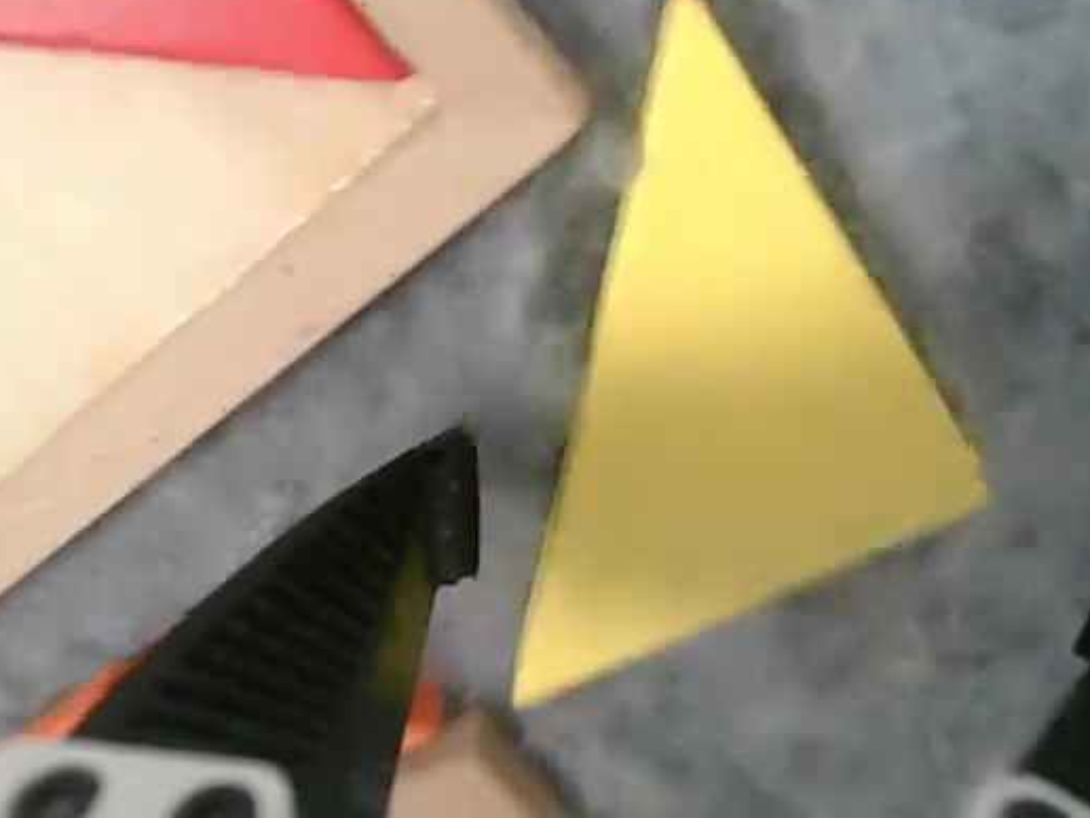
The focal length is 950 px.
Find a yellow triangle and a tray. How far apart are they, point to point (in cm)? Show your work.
Yellow triangle: at (742, 417), depth ≈ 10.6 cm
Tray: at (277, 311), depth ≈ 10.0 cm
Offset in the image plane ≈ 5.1 cm
Depth offset = 10.6 − 10.0 = 0.6 cm
Total distance = √(offset in the image plane² + depth offset²) = √(5.1² + 0.6²) = 5.1 cm
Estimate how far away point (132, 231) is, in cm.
10.5
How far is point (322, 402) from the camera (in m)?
0.116
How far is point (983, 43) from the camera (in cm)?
9.4
